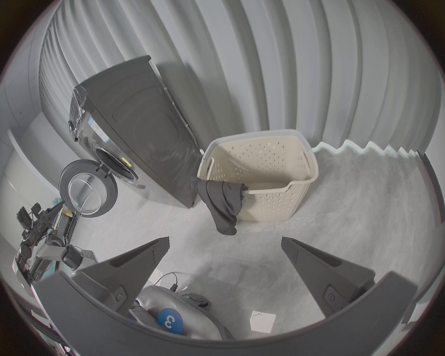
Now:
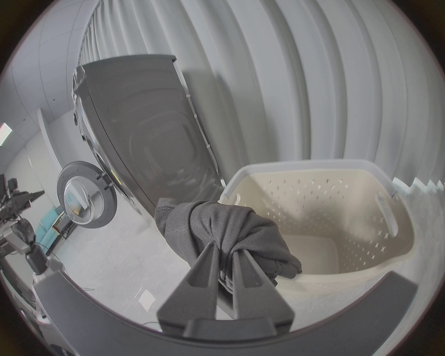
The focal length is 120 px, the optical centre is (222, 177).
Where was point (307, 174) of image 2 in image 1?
[254, 141]
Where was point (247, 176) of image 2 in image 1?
[217, 145]
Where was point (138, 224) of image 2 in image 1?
[136, 201]
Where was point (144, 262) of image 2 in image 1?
[152, 228]
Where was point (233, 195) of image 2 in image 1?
[209, 158]
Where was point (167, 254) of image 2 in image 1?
[169, 215]
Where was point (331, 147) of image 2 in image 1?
[282, 118]
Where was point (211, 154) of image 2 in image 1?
[189, 131]
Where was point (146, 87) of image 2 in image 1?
[134, 91]
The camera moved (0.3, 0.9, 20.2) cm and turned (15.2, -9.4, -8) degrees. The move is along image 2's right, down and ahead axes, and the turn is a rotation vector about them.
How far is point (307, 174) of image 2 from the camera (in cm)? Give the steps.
Same point in image 1: (254, 141)
Lens distortion: too large to triangulate
Depth by eye ~ 27.7 cm
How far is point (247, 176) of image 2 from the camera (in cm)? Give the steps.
Same point in image 1: (217, 145)
Lens distortion: small
Corrected for the turn = (217, 145) rotated by (-15.2, 9.4, 8) degrees = (239, 178)
Parallax in x = 239 - 247 = -8 px, too small to triangulate
Depth by eye ~ 34.2 cm
